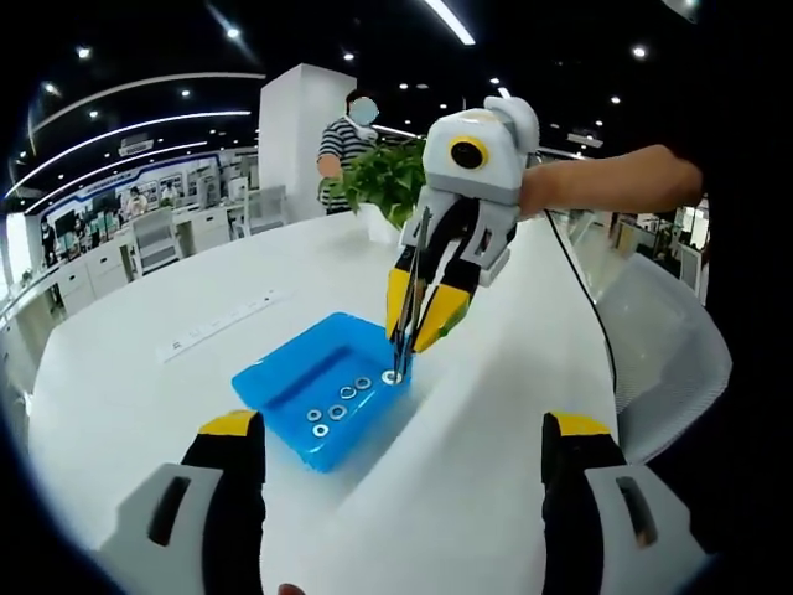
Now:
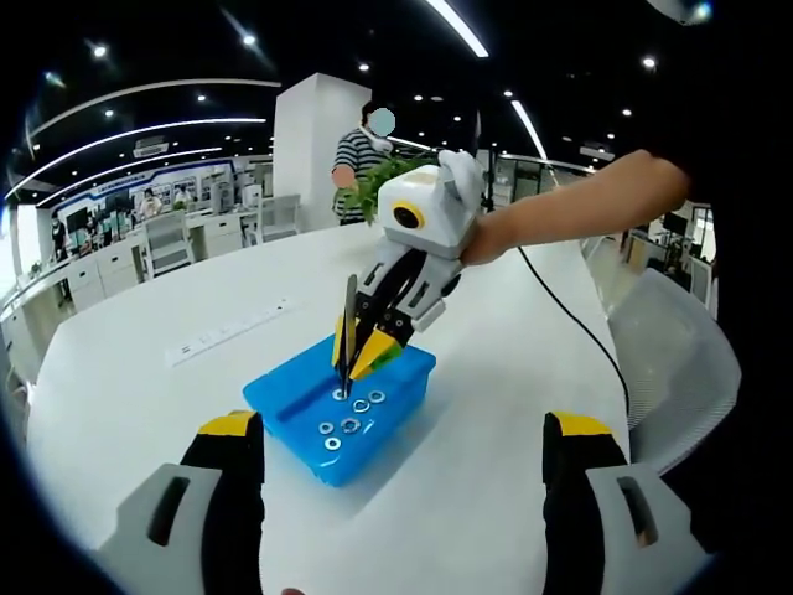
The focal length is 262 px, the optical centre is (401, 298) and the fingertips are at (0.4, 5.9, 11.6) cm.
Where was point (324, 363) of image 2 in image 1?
[311, 351]
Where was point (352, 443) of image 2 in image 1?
[339, 429]
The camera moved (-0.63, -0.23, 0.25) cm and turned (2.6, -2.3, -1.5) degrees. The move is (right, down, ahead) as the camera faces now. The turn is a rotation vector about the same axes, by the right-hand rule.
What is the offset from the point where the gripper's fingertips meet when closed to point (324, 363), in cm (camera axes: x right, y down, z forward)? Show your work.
Match in image 1: (311, 351)
Lens distortion: small
Corrected for the turn = (311, 351) rotated by (-2.6, 2.3, 1.5) degrees = (320, 360)
Shift in x = 320 - 324 = -4 px, too small to triangulate
Estimated depth ≈ 28.9 cm
Right of the camera ≈ -9.0 cm
Down from the camera ≈ 7.6 cm
From the fingertips = (right, down, depth) - fingertips = (-9.0, 7.6, 28.9) - (0.4, 5.9, 11.6) = (-9.4, 1.7, 17.3) cm
Would the fingertips close on that exact spot? no
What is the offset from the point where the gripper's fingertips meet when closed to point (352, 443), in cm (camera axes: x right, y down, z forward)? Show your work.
Match in image 1: (339, 429)
Lens distortion: too large to triangulate
Estimated depth ≈ 17.0 cm
Right of the camera ≈ -3.6 cm
Down from the camera ≈ 10.7 cm
From the fingertips = (right, down, depth) - fingertips = (-3.6, 10.7, 17.0) - (0.4, 5.9, 11.6) = (-4.0, 4.8, 5.4) cm
Would the fingertips close on that exact spot? no
